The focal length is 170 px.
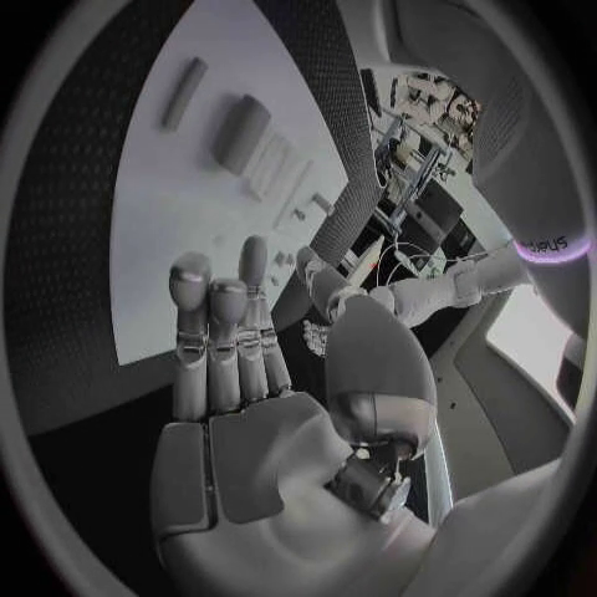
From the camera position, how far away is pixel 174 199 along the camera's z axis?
13.1 centimetres

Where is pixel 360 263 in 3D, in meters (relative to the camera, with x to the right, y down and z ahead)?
(0.528, -0.223, 1.266)

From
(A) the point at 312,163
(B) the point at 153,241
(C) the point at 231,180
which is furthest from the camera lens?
(A) the point at 312,163

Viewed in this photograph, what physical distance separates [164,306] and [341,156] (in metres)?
0.377

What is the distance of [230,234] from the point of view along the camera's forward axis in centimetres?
21.6

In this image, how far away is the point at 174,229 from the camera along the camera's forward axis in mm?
150

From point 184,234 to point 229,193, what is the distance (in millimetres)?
66

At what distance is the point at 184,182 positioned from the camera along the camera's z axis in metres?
0.128

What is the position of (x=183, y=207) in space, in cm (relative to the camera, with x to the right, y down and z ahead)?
(-11.8, -7.7, 14.3)

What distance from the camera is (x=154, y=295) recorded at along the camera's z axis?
6.83 inches

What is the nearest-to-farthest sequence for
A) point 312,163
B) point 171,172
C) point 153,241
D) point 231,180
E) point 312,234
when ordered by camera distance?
point 171,172, point 153,241, point 231,180, point 312,163, point 312,234

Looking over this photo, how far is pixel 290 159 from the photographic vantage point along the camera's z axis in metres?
0.203

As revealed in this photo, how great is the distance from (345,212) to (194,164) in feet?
1.382

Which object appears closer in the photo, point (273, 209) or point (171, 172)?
point (171, 172)

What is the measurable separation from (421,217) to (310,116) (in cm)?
120.6

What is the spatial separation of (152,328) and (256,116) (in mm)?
262

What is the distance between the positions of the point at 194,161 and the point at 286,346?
3.812 feet

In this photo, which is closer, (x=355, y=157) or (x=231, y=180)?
(x=231, y=180)

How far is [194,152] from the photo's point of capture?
11.7 cm

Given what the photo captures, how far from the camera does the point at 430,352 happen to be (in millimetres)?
1995

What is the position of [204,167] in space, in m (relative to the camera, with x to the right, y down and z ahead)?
(-0.091, -0.106, 0.134)

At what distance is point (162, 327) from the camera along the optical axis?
8.36 inches

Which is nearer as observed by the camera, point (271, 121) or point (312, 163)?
point (271, 121)
